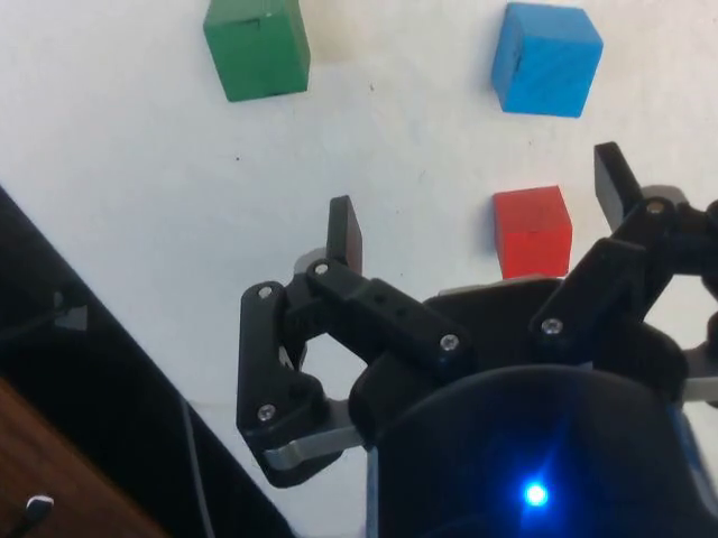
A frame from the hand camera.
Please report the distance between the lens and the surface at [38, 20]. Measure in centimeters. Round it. 43 cm.
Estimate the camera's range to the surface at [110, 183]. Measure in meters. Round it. 0.52 m.
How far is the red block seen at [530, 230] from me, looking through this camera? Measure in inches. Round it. 19 in.
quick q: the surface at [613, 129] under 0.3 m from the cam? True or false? False.
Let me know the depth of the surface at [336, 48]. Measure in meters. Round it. 0.45 m.
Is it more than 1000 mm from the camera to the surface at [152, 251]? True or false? False.
